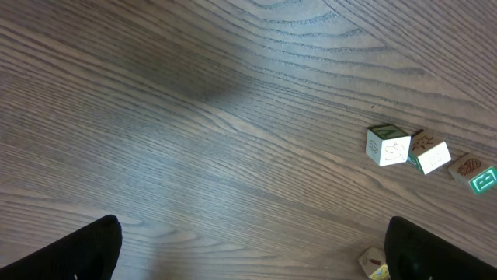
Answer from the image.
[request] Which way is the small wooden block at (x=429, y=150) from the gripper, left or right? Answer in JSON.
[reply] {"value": "right"}
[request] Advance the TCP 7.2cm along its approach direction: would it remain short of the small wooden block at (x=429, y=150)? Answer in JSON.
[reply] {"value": true}
